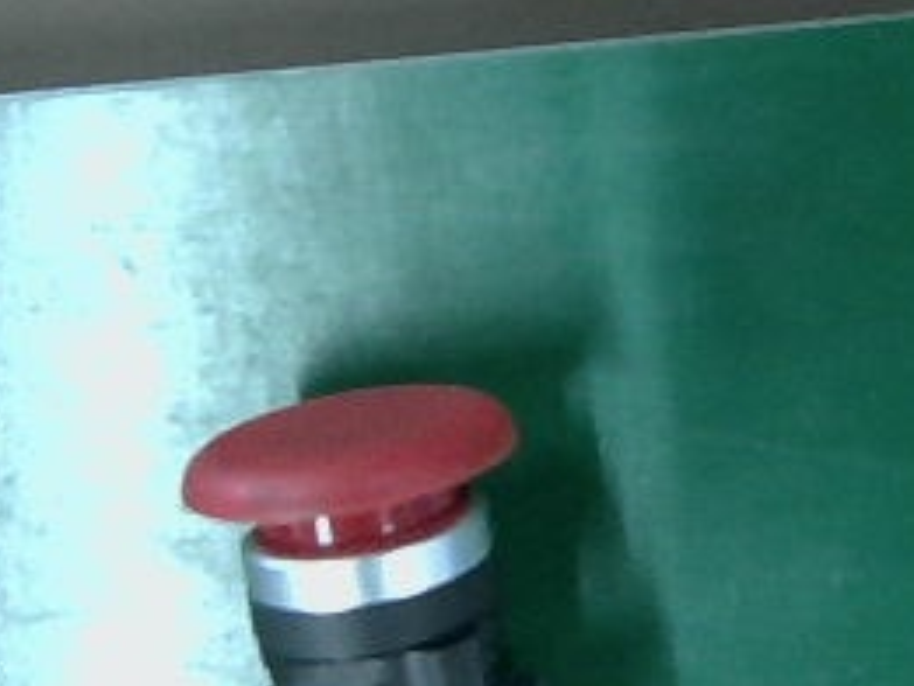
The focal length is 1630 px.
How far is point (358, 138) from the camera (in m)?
0.209
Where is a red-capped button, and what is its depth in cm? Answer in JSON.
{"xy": [369, 467], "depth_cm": 18.8}
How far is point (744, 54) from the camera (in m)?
0.202
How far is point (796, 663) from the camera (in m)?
0.209
